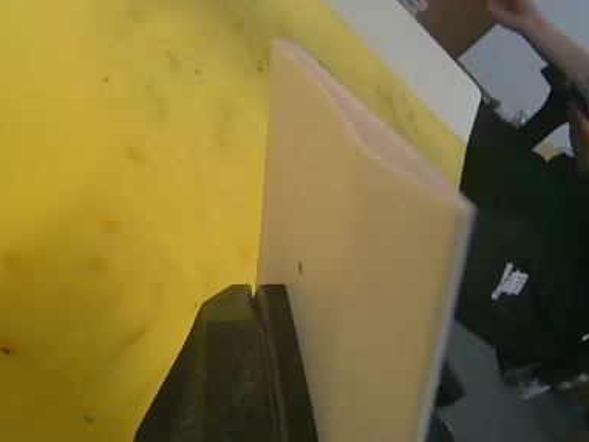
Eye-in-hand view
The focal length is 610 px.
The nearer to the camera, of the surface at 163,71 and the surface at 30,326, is the surface at 30,326.
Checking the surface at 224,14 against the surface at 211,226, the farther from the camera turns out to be the surface at 224,14.
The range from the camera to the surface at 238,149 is 23.5 cm.
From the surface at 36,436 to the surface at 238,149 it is 14.1 cm.
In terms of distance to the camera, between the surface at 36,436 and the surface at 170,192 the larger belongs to the surface at 170,192.
